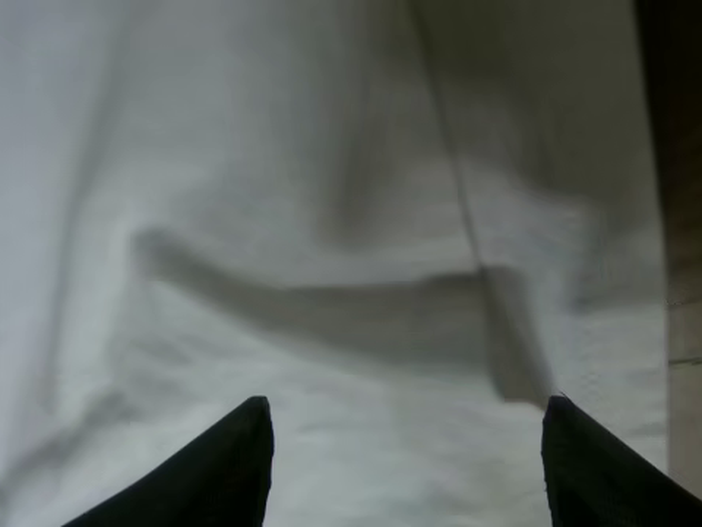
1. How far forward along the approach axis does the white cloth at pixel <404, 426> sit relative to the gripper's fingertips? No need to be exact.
4 centimeters
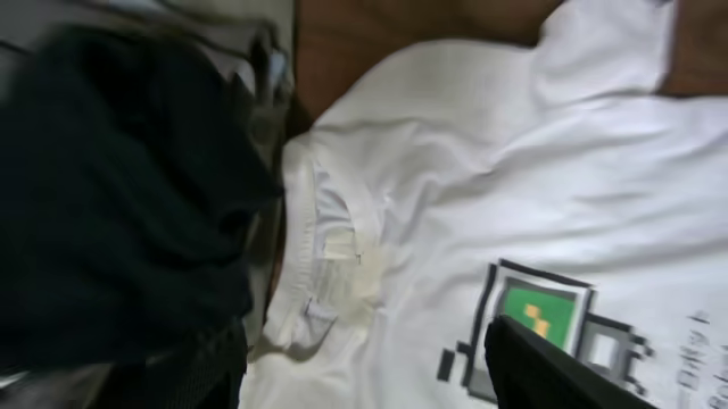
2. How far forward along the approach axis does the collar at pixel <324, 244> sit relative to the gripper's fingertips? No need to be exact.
17 centimeters
